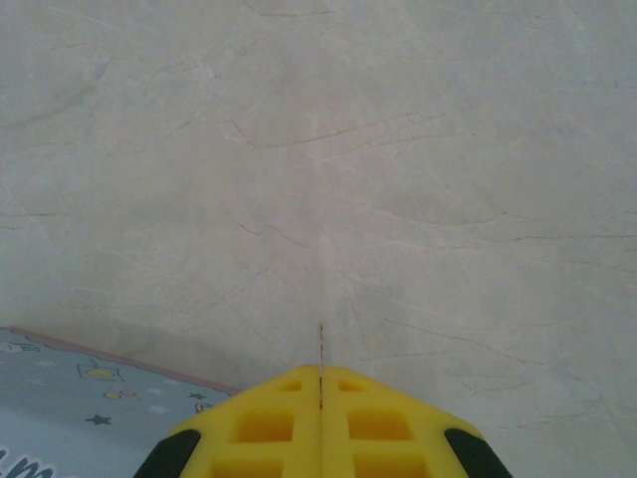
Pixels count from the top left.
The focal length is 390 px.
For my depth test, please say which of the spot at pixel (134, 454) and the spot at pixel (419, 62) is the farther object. spot at pixel (419, 62)
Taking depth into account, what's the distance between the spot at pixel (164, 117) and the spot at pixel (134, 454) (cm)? 14.9
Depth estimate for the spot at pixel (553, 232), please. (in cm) 15.6
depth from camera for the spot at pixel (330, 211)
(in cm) 17.0
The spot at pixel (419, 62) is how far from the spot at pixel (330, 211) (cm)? 7.9
